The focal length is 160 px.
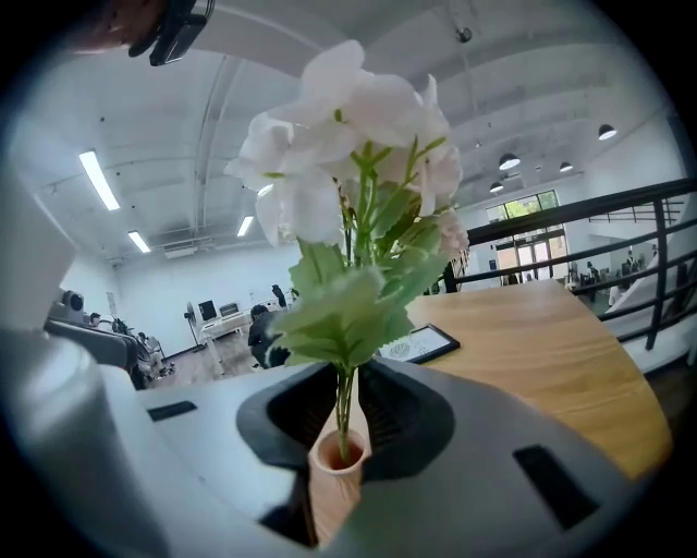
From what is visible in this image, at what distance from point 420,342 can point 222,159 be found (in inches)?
148.12

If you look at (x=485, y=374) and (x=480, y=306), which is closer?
(x=485, y=374)

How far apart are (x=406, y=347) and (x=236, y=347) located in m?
4.244

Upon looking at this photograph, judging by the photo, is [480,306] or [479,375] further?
[480,306]

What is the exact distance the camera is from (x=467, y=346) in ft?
1.052

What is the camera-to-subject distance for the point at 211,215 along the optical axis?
355.8cm

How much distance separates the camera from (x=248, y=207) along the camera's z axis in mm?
4109

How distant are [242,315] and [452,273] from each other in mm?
2939

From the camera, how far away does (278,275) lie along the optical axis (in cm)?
527.7

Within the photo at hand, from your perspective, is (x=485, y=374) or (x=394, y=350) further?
(x=394, y=350)

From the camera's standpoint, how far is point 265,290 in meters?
5.001

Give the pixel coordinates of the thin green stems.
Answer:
[344,404]

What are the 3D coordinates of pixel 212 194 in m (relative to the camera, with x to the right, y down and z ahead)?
(-3.078, -1.860, 2.856)

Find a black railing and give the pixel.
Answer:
(611, 246)

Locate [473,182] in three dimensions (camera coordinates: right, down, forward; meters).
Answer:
(4.233, -3.217, 4.367)

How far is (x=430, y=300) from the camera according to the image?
72.7cm

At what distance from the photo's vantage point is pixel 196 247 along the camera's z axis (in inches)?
145.92

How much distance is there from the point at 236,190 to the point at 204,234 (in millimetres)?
1887

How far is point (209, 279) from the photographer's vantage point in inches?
157.59
